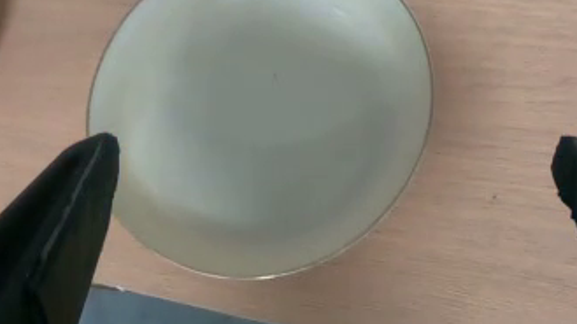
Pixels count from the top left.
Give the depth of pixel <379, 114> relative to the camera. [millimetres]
Roughly 261 millimetres
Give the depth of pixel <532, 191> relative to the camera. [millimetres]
Roughly 243 millimetres
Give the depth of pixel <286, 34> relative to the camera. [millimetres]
Roughly 281 millimetres
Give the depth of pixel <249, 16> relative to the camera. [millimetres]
Roughly 286 millimetres
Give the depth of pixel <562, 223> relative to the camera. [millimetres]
Roughly 238 millimetres
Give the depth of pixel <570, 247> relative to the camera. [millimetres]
Roughly 234 millimetres
